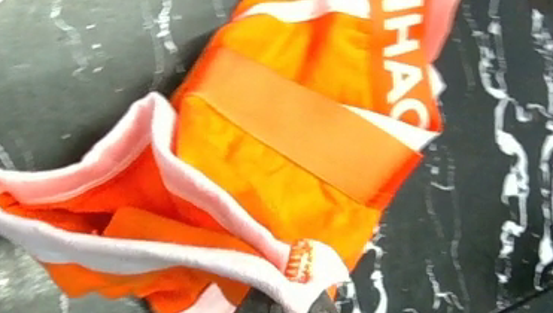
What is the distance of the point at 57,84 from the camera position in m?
0.26

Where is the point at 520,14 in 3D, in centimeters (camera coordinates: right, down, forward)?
(14.9, -8.6, 39.6)

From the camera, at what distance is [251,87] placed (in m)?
0.27

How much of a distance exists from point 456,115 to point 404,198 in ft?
0.20

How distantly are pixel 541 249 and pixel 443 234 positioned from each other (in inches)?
3.79

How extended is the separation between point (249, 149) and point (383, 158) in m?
0.06

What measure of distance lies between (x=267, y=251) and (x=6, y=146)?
0.461ft

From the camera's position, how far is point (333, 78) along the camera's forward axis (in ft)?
0.94

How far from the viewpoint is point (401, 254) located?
1.177ft

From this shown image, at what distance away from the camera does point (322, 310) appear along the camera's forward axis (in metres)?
0.12

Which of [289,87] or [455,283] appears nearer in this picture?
[289,87]

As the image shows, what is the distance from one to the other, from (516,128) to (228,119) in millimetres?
216

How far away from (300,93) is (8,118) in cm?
11.7

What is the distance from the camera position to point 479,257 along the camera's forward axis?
392mm

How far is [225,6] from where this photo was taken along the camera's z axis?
294mm

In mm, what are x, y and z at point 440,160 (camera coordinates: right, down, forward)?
(95, 2, 369)

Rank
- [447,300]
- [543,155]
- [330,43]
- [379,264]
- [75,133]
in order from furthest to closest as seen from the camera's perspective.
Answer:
[543,155]
[447,300]
[379,264]
[330,43]
[75,133]

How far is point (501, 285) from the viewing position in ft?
1.33

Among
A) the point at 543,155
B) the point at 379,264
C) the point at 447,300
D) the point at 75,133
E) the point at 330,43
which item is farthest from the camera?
the point at 543,155

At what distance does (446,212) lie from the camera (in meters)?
0.38

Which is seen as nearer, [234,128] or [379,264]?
[234,128]

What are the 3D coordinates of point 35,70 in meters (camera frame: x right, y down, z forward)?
(-0.092, -0.032, 0.254)

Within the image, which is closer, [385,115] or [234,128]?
[234,128]
